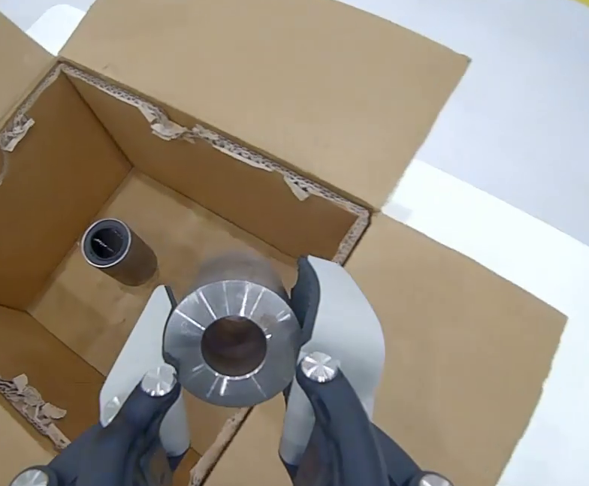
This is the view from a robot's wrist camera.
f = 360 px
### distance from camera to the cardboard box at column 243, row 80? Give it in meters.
~0.265 meters.

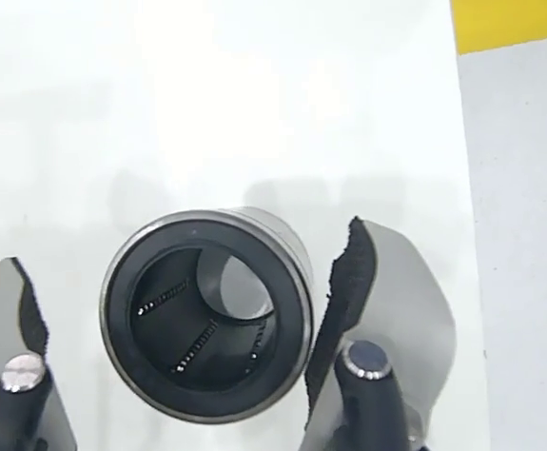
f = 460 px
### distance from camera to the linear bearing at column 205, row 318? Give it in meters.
~0.150 meters.

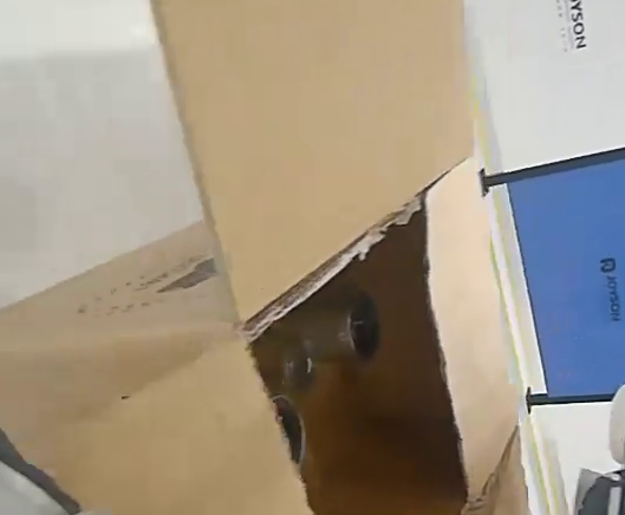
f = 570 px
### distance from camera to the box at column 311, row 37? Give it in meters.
~0.193 meters.

